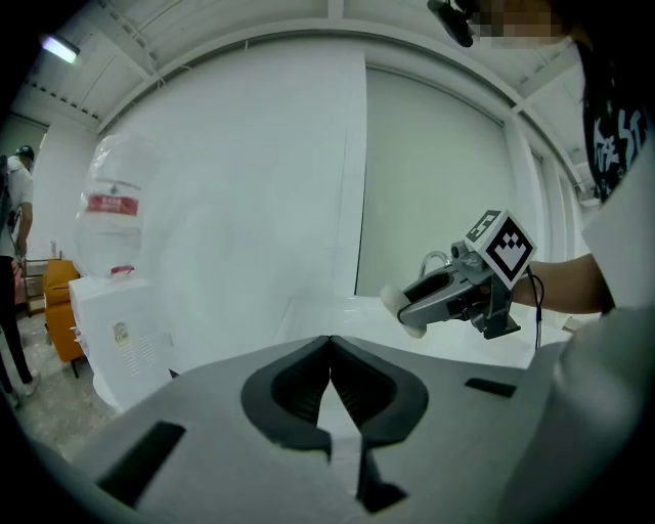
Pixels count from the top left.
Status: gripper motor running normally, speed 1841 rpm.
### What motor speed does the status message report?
1841 rpm

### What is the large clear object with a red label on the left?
It is a large water bottle sitting upside down on a water dispenser.

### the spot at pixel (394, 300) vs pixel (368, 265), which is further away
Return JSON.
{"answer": "pixel (368, 265)"}

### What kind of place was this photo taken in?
An indoor room with white walls

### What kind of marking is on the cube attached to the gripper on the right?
A black and white pixelated marker

